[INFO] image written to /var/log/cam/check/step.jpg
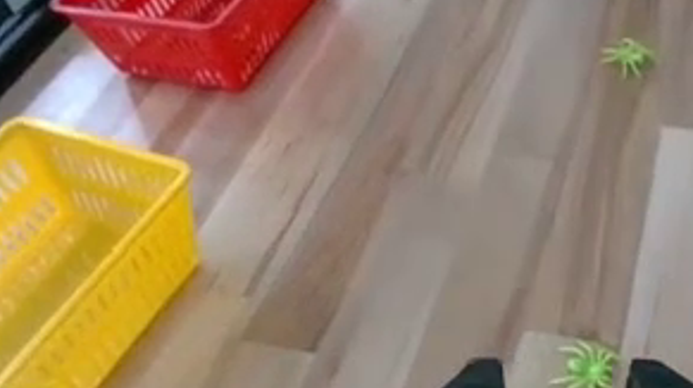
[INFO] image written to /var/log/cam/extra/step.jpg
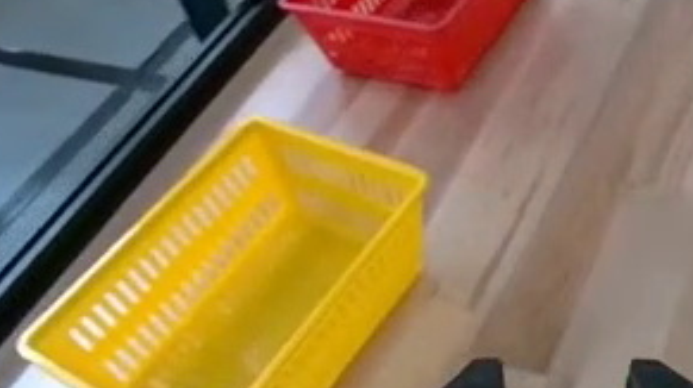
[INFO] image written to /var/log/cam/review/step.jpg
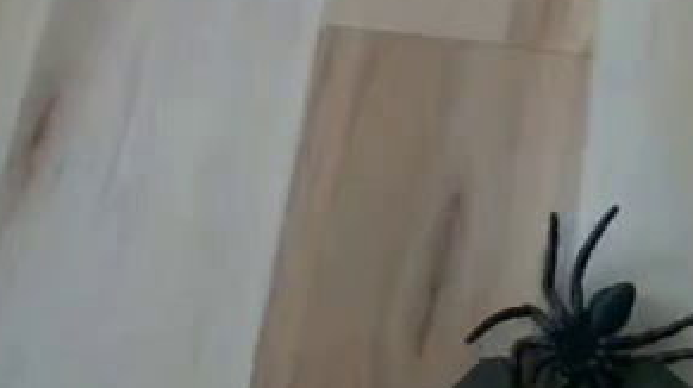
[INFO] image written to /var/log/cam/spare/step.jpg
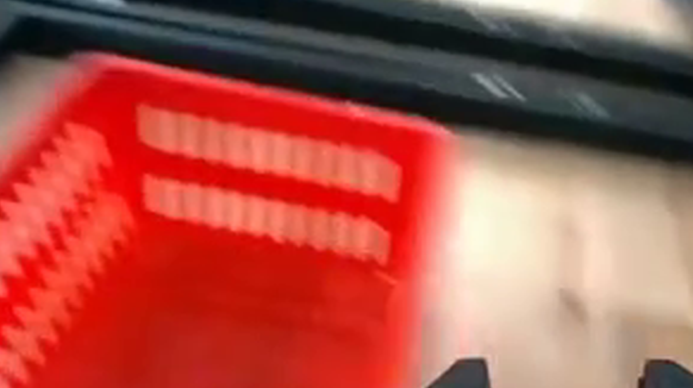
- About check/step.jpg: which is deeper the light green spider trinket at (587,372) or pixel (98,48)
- Pixel (98,48).
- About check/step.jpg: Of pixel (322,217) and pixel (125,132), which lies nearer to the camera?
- Pixel (322,217).
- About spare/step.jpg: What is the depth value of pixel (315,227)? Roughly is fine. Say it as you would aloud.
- Twenty-six centimetres.
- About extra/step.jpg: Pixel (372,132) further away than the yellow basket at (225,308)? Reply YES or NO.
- YES.
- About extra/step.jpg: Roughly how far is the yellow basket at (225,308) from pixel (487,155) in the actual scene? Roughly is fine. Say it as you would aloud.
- Sixteen centimetres.
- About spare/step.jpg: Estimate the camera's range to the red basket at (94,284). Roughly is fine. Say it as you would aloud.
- Twenty-five centimetres.
